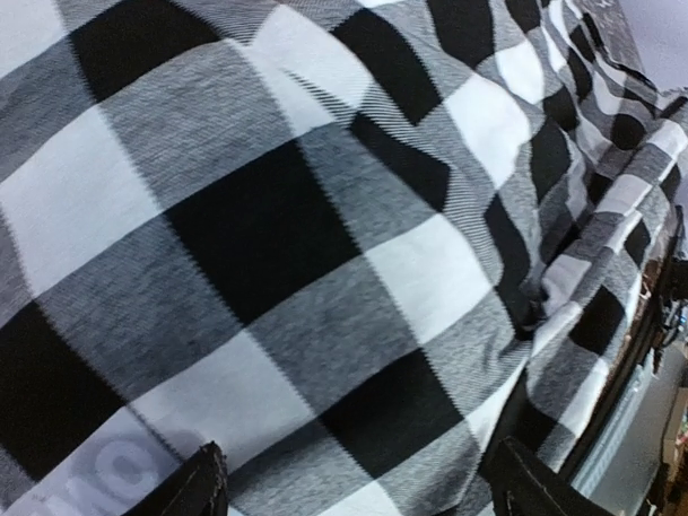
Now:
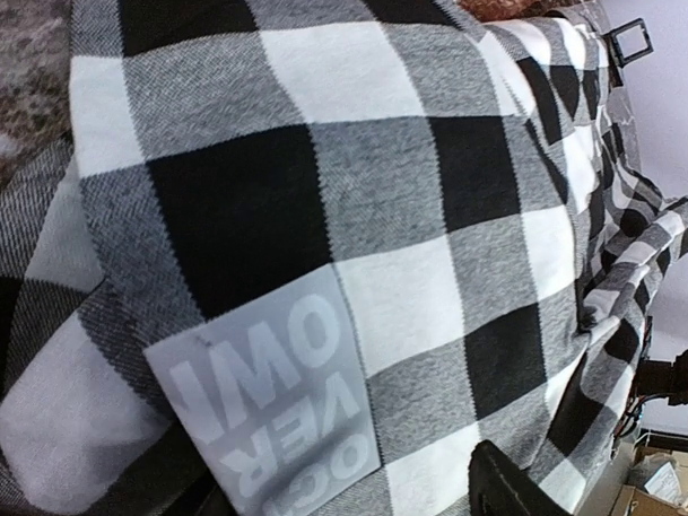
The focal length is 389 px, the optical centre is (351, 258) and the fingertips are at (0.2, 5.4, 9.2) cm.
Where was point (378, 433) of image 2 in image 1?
out of view
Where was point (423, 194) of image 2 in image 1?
[186, 306]
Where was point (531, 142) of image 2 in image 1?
[360, 150]
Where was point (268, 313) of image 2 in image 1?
[77, 468]
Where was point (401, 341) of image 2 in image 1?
[238, 444]
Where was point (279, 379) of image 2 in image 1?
[107, 512]
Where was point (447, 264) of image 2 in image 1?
[259, 358]
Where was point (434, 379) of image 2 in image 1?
[300, 463]
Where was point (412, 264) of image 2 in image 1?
[211, 376]
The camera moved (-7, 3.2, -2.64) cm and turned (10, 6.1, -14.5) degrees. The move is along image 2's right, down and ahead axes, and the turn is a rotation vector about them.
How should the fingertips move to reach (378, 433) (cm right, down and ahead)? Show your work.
Match in image 1: out of view, so can't triangulate
Estimated depth ~ 10.5 cm
Right of the camera ~ 0.8 cm
Down from the camera ~ 5.1 cm
Offset = (right, down, depth) - fingertips = (0.8, 5.1, 10.5) - (0.2, 5.4, 9.2) = (0.6, -0.3, 1.3) cm
Between the fingers? maybe
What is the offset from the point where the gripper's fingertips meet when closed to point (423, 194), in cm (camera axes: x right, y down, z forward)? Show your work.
Match in image 1: (186, 306)
Lens distortion: small
Corrected for the turn = (186, 306) rotated by (-10, -6.1, 14.5) degrees = (113, 328)
Disparity in x = 113 - 423 = -310 px
Pixels from centre = 113 - 351 = -238 px
Depth = (focal length * move right - pixels from centre * move ahead) / disparity = (389 * (-7) - (-238) * (-2.64)) / (-310) = (-2723 - 628.32) / (-310) = -3351.32 / (-310) = 10.8 cm
Right of the camera = (x - centre x) * depth / focal length = (423 - 351) * 10.8 / 389 = 2.0 cm
Down from the camera = (y - centre y) * depth / focal length = (194 - 258) * 10.8 / 389 = -1.8 cm
Offset = (right, down, depth) - fingertips = (2.0, -1.8, 10.8) - (0.2, 5.4, 9.2) = (1.8, -7.2, 1.6) cm
Between the fingers? no
